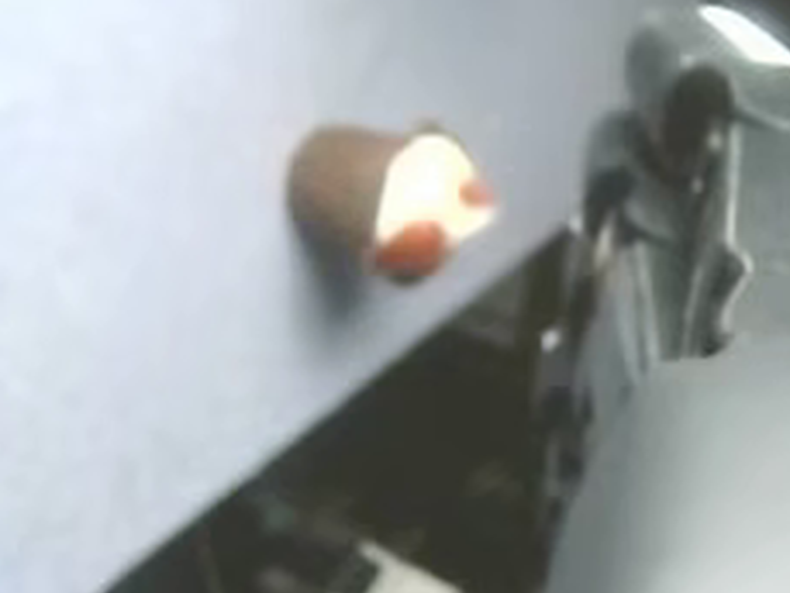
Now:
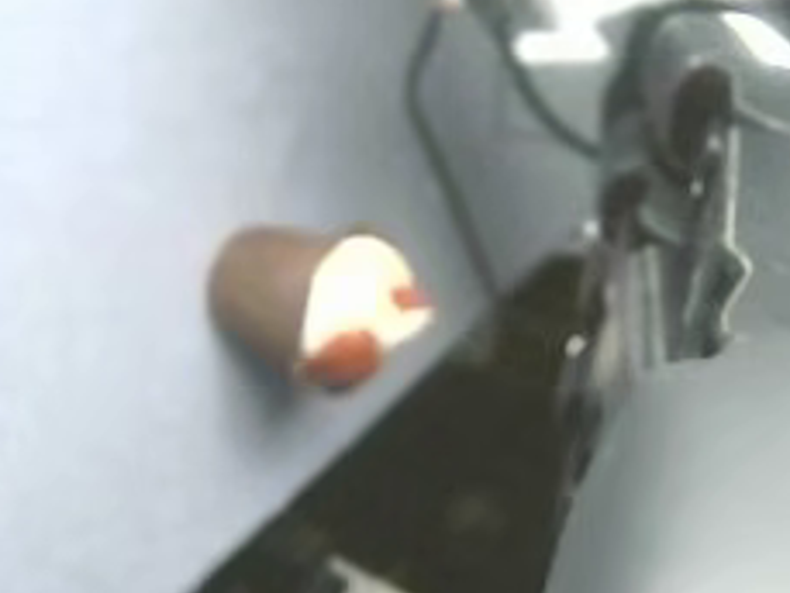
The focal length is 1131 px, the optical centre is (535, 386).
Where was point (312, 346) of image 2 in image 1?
[383, 235]
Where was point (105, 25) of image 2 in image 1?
out of view
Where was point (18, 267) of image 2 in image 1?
[127, 129]
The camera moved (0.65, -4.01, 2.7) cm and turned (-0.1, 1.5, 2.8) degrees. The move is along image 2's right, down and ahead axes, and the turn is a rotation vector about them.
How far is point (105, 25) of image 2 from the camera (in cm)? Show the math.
In image 1: out of view, so can't triangulate
Depth ≈ 31.4 cm
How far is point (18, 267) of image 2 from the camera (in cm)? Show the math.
In image 1: (127, 129)
Lens distortion: small
Corrected for the turn = (127, 129) rotated by (0.1, -1.5, -2.8) degrees = (81, 146)
Disparity in y = 146 - 267 = -121 px
Pixels from centre = 146 - 386 = -240 px
Depth = (focal length · move down - pixels from centre · move ahead) / disparity = (1131 · (-4.01) - (-240) · 2.7) / (-121) = (-4535.31 - (-648)) / (-121) = -3887.31 / (-121) = 32.1 cm
